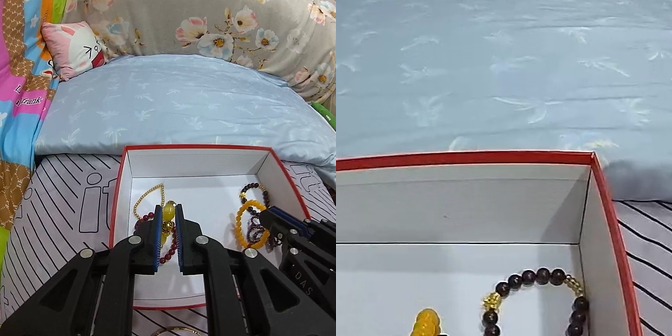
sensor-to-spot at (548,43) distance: 0.414 metres
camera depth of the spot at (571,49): 0.399 metres
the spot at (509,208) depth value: 0.216 metres
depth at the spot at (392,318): 0.191 metres
